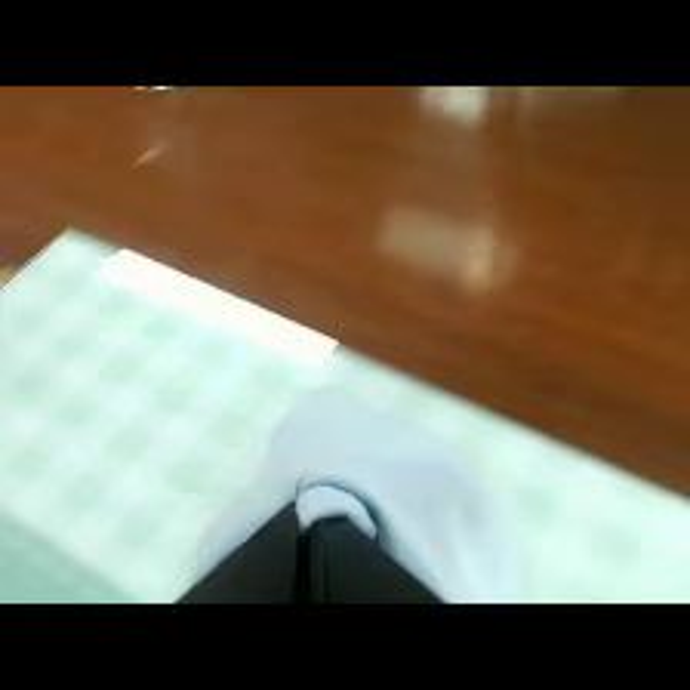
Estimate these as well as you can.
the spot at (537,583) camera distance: 62.1 cm.
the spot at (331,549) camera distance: 16.5 cm.
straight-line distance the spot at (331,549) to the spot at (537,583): 51.7 cm.
